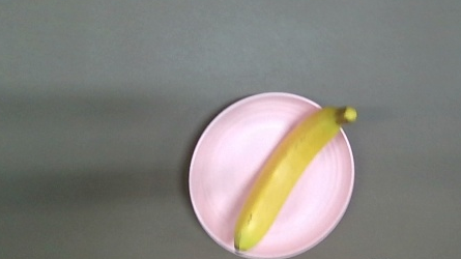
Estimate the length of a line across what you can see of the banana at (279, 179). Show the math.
Physical span ≈ 18.8 cm
Edge pixels: (234, 237), (336, 107)
Apparent span = sqrt((336 - 234)^2 + (237 - 107)^2) = 165 px
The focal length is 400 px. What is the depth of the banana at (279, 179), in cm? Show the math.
Distance = focal length * physical span / apparent span = 400 * 18.8 / 165 = 45.6 cm
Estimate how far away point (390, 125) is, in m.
0.525
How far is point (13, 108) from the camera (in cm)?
42.1
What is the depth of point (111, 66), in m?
0.439
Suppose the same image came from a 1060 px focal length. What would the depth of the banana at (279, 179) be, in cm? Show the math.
Distance = focal length * physical span / apparent span = 1060 * 18.8 / 165 = 120.8 cm
